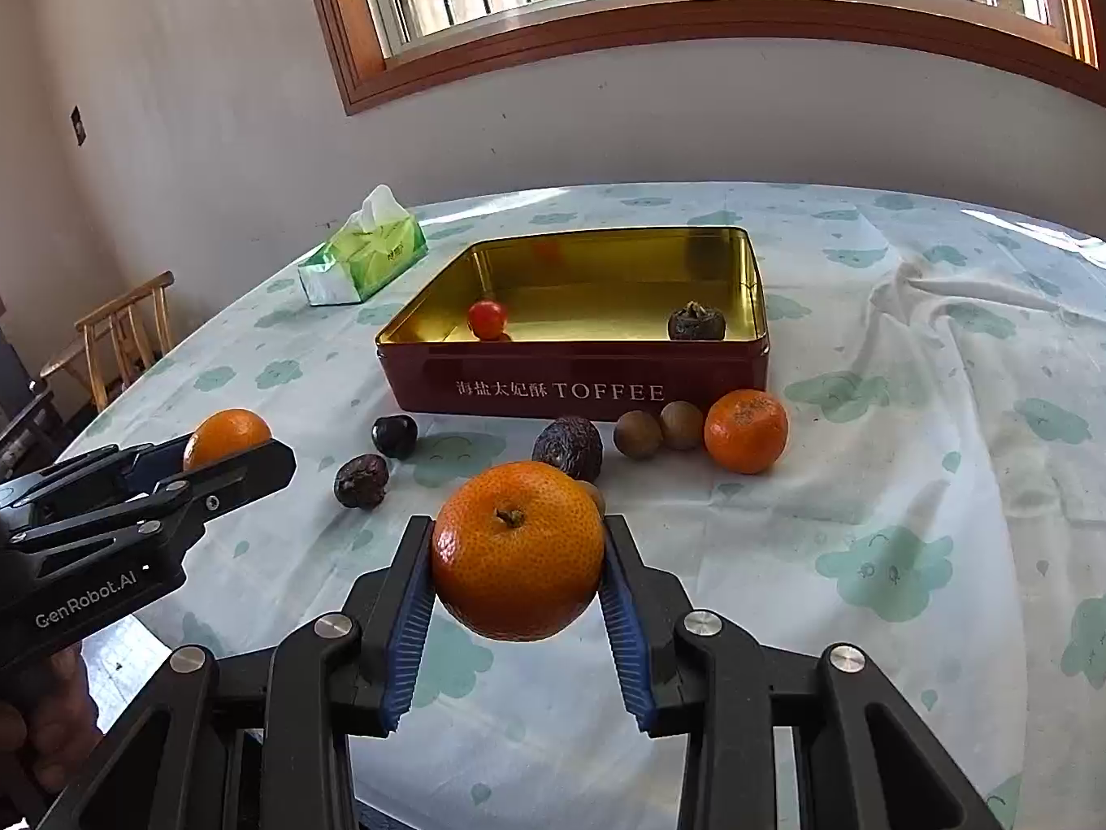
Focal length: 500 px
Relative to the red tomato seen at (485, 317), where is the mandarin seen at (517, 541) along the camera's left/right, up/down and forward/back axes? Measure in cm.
2.3 right, 9.0 down, 26.9 back
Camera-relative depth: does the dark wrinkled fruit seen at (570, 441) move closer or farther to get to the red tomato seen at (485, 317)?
farther
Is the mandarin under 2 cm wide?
no
